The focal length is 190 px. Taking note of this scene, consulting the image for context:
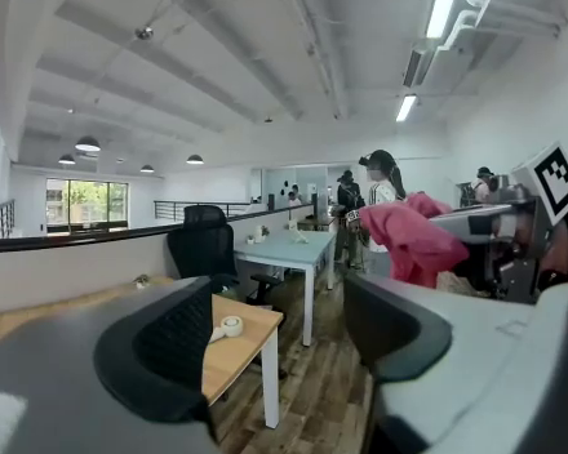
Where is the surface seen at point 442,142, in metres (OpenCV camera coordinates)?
(4.501, -2.168, 4.231)

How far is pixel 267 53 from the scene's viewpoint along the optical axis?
99.71 inches

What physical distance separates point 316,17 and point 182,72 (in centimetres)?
287.7

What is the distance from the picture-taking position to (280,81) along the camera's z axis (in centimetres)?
347.9

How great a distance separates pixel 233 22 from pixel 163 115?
3745mm

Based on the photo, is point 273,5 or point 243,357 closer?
point 243,357

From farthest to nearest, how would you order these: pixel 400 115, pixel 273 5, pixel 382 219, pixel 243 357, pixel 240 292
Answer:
pixel 400 115
pixel 273 5
pixel 240 292
pixel 243 357
pixel 382 219

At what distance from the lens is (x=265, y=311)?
0.811m

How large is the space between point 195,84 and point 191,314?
4770 millimetres

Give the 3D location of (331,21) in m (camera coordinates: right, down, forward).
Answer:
(0.643, -2.646, 1.626)

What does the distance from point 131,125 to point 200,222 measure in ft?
18.062

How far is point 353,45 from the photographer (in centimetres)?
214.9

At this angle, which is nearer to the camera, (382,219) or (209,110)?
(382,219)

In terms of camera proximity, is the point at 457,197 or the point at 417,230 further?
the point at 457,197

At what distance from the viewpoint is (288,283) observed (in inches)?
115.30

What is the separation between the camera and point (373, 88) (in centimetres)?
337.6

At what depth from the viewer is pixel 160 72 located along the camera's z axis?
2.711 m

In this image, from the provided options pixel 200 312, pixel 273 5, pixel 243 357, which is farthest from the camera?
pixel 273 5

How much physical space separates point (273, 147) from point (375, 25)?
435.1cm

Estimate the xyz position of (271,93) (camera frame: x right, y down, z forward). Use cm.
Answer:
(-27.9, -294.7, 365.6)

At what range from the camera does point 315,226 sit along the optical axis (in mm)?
4368

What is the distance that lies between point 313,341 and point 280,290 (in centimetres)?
105.5

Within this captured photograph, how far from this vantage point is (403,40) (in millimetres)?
1802
